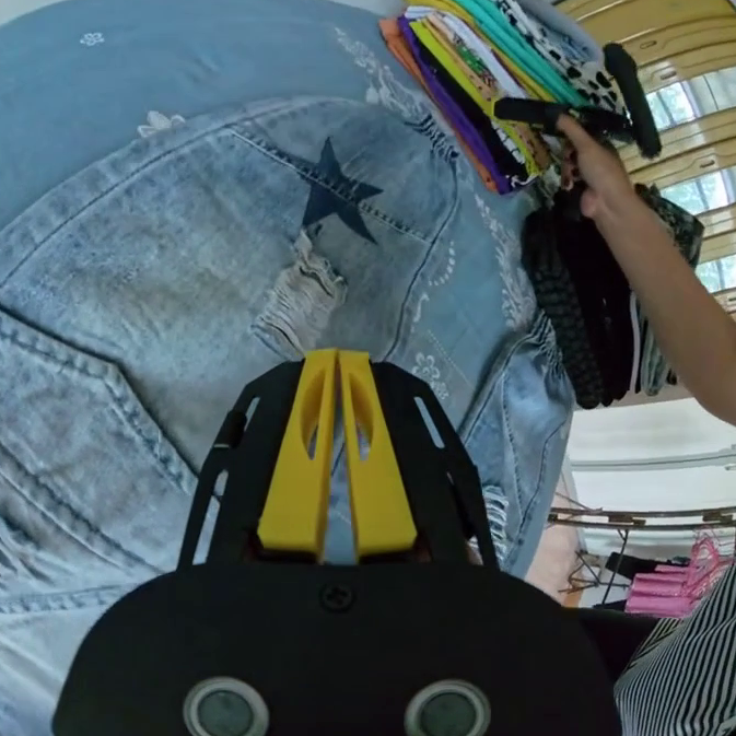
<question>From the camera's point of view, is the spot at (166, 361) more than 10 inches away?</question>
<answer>No.</answer>
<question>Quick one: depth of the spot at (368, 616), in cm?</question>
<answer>About 4.5 centimetres from the camera.</answer>
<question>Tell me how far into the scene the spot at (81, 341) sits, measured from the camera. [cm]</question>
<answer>12.5 centimetres from the camera.</answer>
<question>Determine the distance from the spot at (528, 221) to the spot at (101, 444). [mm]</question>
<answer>About 757 millimetres.</answer>
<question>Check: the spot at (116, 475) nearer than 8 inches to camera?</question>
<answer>Yes.</answer>
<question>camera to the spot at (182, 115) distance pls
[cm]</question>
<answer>I'd say 17.9 centimetres.</answer>
